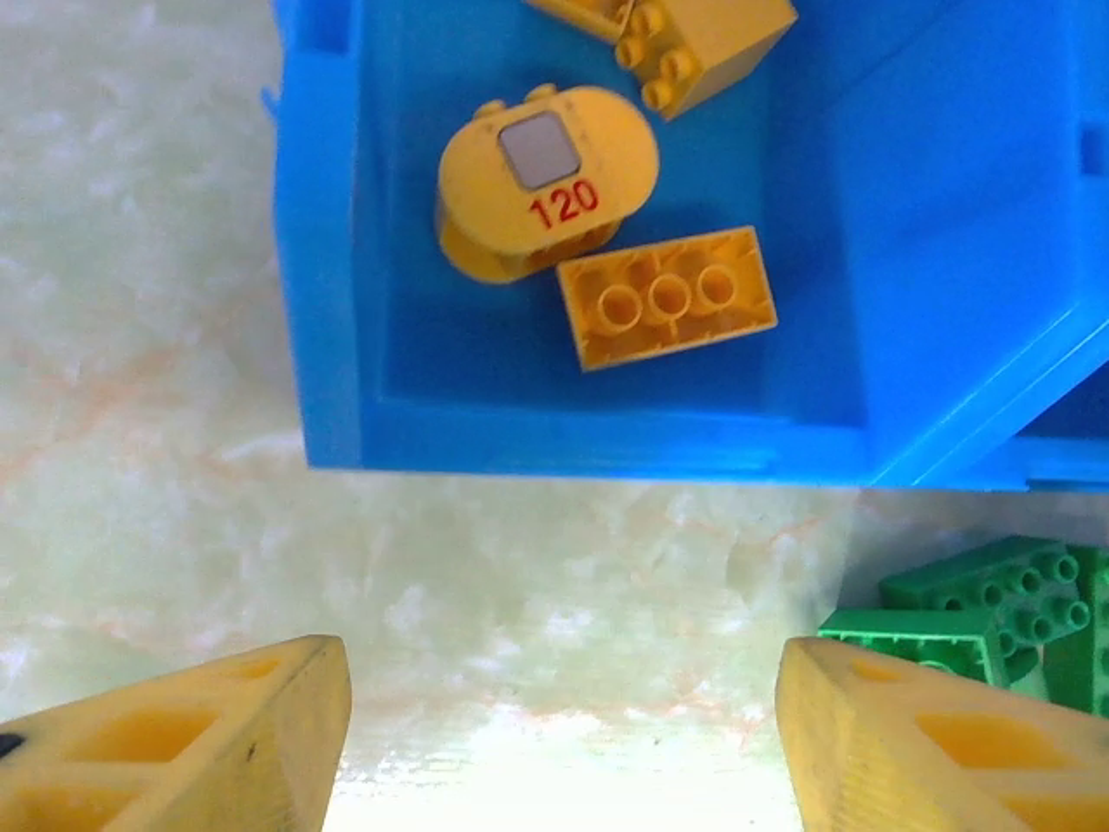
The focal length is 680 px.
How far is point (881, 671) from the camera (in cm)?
7.9
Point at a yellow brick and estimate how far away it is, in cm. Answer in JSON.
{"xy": [648, 302], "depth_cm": 19.8}
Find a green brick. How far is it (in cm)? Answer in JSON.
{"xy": [1018, 579], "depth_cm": 22.5}
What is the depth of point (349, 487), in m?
0.20
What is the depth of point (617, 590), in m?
0.22
